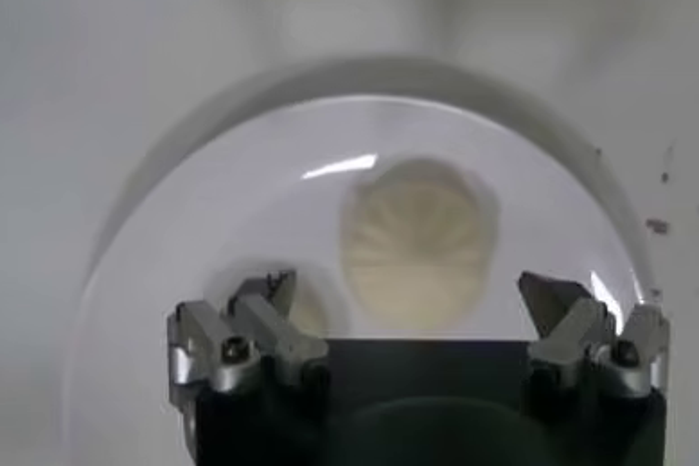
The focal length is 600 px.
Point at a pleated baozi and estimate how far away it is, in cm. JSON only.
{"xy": [417, 241], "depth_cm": 32.5}
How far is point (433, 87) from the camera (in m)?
0.346
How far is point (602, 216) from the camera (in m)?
0.327
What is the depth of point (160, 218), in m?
0.307
